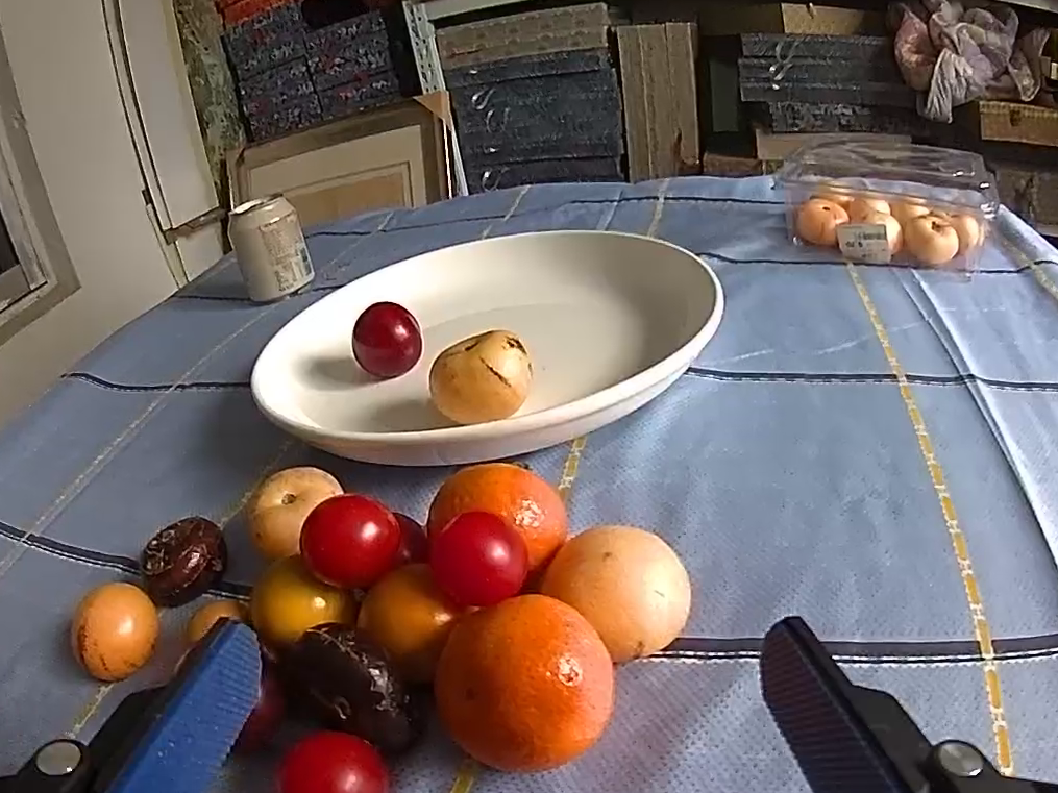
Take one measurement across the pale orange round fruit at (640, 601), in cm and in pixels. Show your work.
Physical size ≈ 4.4 cm
Opposite edges: (573, 538), (677, 636)
Size in the image = √((677 - 573)² + (636 - 538)²) = 143 px
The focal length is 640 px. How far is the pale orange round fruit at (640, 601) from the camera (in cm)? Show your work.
Depth = focal length · physical size / size in the image = 640 · 4.4 / 143 = 19.7 cm
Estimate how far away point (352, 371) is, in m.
0.37
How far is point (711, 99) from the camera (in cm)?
124.6
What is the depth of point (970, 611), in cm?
16.8
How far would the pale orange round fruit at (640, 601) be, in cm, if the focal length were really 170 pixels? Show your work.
Depth = focal length · physical size / size in the image = 170 · 4.4 / 143 = 5.2 cm
